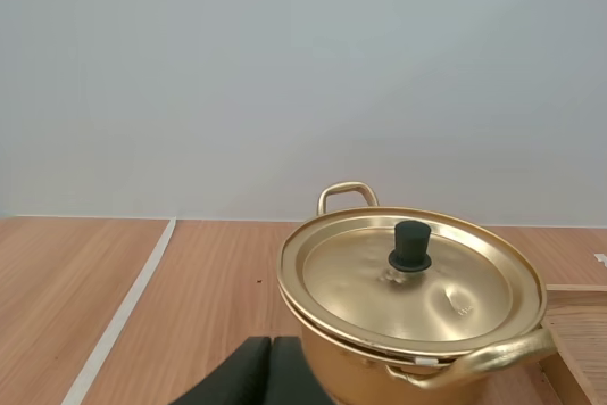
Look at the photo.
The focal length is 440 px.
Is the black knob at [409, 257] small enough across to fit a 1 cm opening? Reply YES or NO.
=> NO.
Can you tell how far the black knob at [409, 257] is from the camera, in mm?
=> 277 mm.
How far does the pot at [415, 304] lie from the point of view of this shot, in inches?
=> The pot at [415, 304] sits about 10.0 in away.
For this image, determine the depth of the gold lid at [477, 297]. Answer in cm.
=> Around 26.6 cm.
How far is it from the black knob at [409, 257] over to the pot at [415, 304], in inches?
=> Somewhere around 1.4 in.
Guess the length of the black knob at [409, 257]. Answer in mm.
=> around 31 mm
